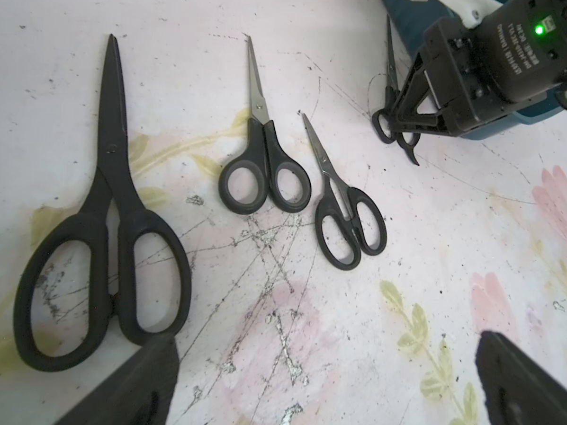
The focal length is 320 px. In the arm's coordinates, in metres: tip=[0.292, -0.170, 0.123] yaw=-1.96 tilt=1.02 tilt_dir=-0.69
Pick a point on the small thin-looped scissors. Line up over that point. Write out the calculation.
Small thin-looped scissors: at (344, 205)
Going straight down, the gripper lands at: (244, 352)
Gap right in the image ~ 0.064 m
Gap up in the image ~ 0.093 m
Image right, in the arm's axes = (cos(yaw), sin(yaw)) = (cos(-1.96), sin(-1.96)) = (-0.379, -0.925)
Image up, in the arm's axes = (-sin(yaw), cos(yaw)) = (0.925, -0.379)
Move = gap right * image right + gap up * image up = 0.064 * (-0.379, -0.925) + 0.093 * (0.925, -0.379) = (0.062, -0.094) m
New position = tip + move = (0.292, -0.170) + (0.062, -0.094) = (0.354, -0.264) m
Length of the move = sqrt(0.062**2 + (-0.094)**2) = 0.113 m
Lined up before the move (within 0.02 m)? 0.113 >= 0.02, so no
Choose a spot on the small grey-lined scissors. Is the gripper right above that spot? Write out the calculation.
Small grey-lined scissors: at (263, 152)
Going straight down, the gripper lands at: (244, 352)
Gap right in the image ~ -0.005 m (measured in the arm's xy plane; from this camera angle, the point appears right of the landing spot)
Gap up in the image ~ 0.115 m
Image right, in the arm's axes = (cos(yaw), sin(yaw)) = (cos(-1.96), sin(-1.96)) = (-0.379, -0.925)
Image up, in the arm's axes = (-sin(yaw), cos(yaw)) = (0.925, -0.379)
Move = gap right * image right + gap up * image up = -0.005 * (-0.379, -0.925) + 0.115 * (0.925, -0.379) = (0.108, -0.039) m
New position = tip + move = (0.292, -0.170) + (0.108, -0.039) = (0.400, -0.209) m
Length of the move = sqrt(0.108**2 + (-0.039)**2) = 0.115 m
Lined up (within 0.02 m)? 0.115 >= 0.02, so no
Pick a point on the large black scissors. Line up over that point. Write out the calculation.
Large black scissors: at (109, 201)
Going straight down, the gripper lands at: (244, 352)
Gap right in the image ~ -0.083 m
Gap up in the image ~ 0.066 m
Image right, in the arm's axes = (cos(yaw), sin(yaw)) = (cos(-1.96), sin(-1.96)) = (-0.379, -0.925)
Image up, in the arm's axes = (-sin(yaw), cos(yaw)) = (0.925, -0.379)
Move = gap right * image right + gap up * image up = -0.083 * (-0.379, -0.925) + 0.066 * (0.925, -0.379) = (0.093, 0.052) m
New position = tip + move = (0.292, -0.170) + (0.093, 0.052) = (0.385, -0.118) m
Length of the move = sqrt(0.093**2 + 0.052**2) = 0.107 m
Lined up before the move (within 0.02 m)? 0.107 >= 0.02, so no
